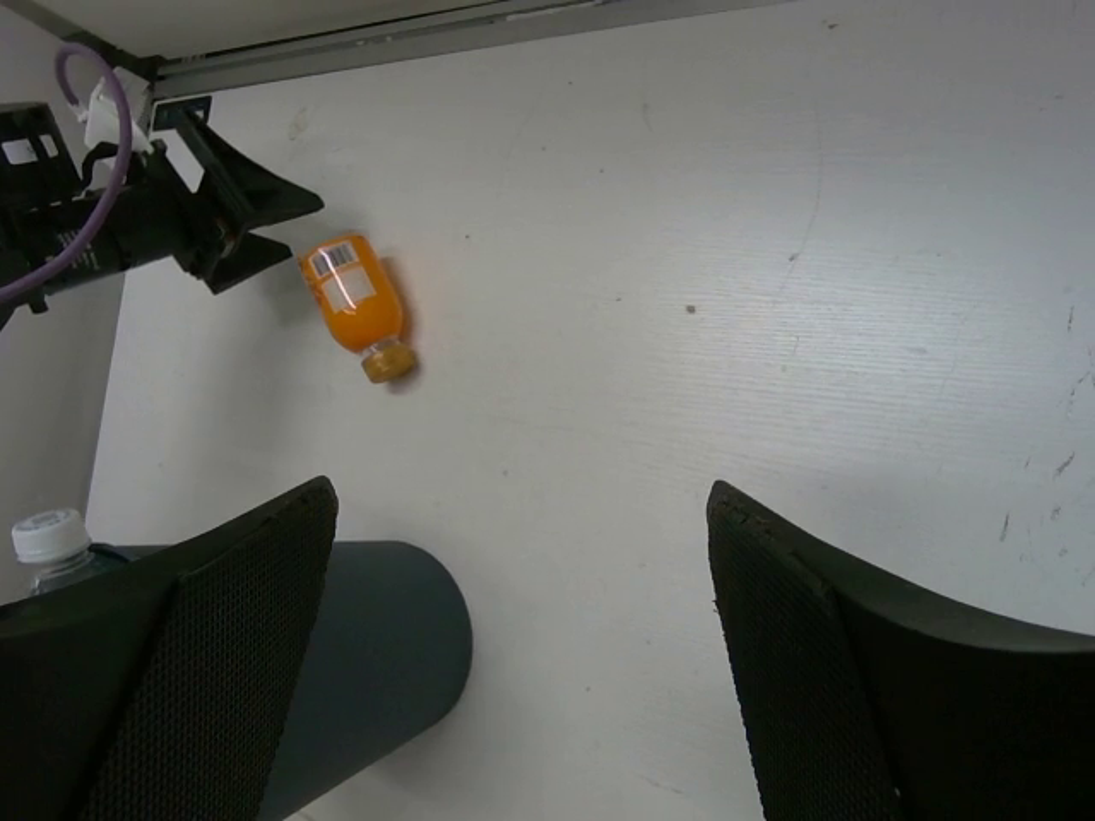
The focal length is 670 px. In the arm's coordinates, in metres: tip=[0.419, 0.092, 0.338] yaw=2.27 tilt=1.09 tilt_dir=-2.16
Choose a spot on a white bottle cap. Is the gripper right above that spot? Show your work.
White bottle cap: pixel (48, 537)
Where the gripper would land: (777, 507)
Offset right in the image ~ -0.306 m
Offset up in the image ~ -0.019 m
Image right, in the arm's axes = (cos(yaw), sin(yaw)) = (cos(2.27), sin(2.27)) = (-0.644, 0.765)
Image up, in the arm's axes = (-sin(yaw), cos(yaw)) = (-0.765, -0.644)
Move = offset right * image right + offset up * image up = -0.306 * (-0.644, 0.765) + (-0.019) * (-0.765, -0.644) = (0.212, -0.222) m
Target = tip + move = (0.419, 0.092) + (0.212, -0.222) = (0.631, -0.130) m
Length of the move = sqrt(0.212**2 + (-0.222)**2) = 0.307 m
Lined up (within 0.02 m)? 0.307 >= 0.02, so no
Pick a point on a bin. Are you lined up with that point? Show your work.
Bin: pixel (385, 659)
Where the gripper would land: (777, 507)
Offset right in the image ~ -0.222 m
Offset up in the image ~ -0.098 m
Image right, in the arm's axes = (cos(yaw), sin(yaw)) = (cos(2.27), sin(2.27)) = (-0.644, 0.765)
Image up, in the arm's axes = (-sin(yaw), cos(yaw)) = (-0.765, -0.644)
Move = offset right * image right + offset up * image up = -0.222 * (-0.644, 0.765) + (-0.098) * (-0.765, -0.644) = (0.218, -0.107) m
Target = tip + move = (0.419, 0.092) + (0.218, -0.107) = (0.637, -0.015) m
Length of the move = sqrt(0.218**2 + (-0.107)**2) = 0.243 m
Lined up (within 0.02 m)? 0.243 >= 0.02, so no
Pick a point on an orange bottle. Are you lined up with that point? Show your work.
Orange bottle: pixel (356, 305)
Where the gripper would land: (777, 507)
Offset right in the image ~ -0.311 m
Offset up in the image ~ 0.161 m
Image right, in the arm's axes = (cos(yaw), sin(yaw)) = (cos(2.27), sin(2.27)) = (-0.644, 0.765)
Image up, in the arm's axes = (-sin(yaw), cos(yaw)) = (-0.765, -0.644)
Move = offset right * image right + offset up * image up = -0.311 * (-0.644, 0.765) + 0.161 * (-0.765, -0.644) = (0.077, -0.342) m
Target = tip + move = (0.419, 0.092) + (0.077, -0.342) = (0.496, -0.250) m
Length of the move = sqrt(0.077**2 + (-0.342)**2) = 0.351 m
Lined up (within 0.02 m)? 0.351 >= 0.02, so no
